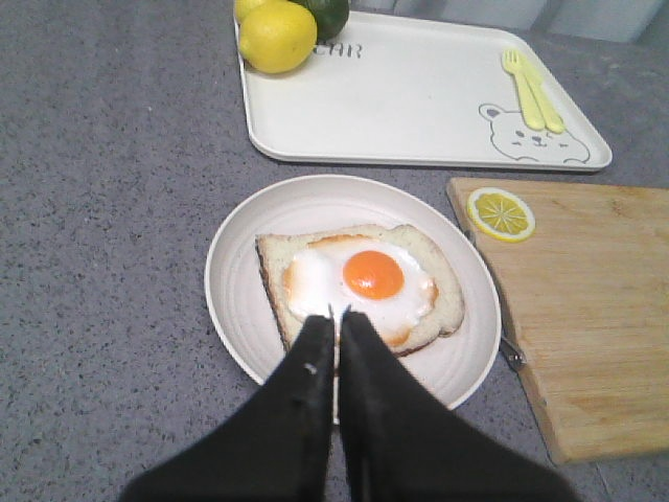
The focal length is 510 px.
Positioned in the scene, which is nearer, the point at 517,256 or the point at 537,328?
the point at 537,328

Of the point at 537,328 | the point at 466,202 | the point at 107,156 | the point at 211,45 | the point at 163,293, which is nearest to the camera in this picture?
the point at 163,293

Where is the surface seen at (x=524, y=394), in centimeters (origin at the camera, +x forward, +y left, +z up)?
(34.1, -12.5, -11.0)

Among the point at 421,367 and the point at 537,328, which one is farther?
the point at 537,328

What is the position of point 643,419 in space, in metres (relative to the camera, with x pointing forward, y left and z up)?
(0.331, -0.197, -0.123)

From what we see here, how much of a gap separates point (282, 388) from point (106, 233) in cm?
30.5

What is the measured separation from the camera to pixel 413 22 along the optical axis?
64.3 cm

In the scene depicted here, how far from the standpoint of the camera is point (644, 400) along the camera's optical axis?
0.34 meters

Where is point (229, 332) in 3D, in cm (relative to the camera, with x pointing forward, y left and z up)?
(30.3, 6.3, -6.2)

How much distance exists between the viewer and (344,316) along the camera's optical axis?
0.12 metres

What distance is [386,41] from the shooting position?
24.25 inches

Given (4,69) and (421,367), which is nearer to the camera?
(421,367)

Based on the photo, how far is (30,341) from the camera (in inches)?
11.53

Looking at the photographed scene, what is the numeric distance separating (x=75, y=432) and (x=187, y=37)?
0.40 meters

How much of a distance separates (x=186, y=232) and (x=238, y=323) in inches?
3.41

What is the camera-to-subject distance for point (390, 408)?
77mm

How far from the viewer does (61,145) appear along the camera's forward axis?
0.40 m

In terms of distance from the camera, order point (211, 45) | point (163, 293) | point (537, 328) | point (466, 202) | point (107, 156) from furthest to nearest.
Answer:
point (211, 45) → point (466, 202) → point (107, 156) → point (537, 328) → point (163, 293)

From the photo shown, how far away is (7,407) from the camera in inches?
10.55

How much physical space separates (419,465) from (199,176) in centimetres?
37.0

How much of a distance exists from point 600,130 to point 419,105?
0.22 meters

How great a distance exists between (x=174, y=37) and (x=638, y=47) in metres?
0.67

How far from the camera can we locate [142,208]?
372mm
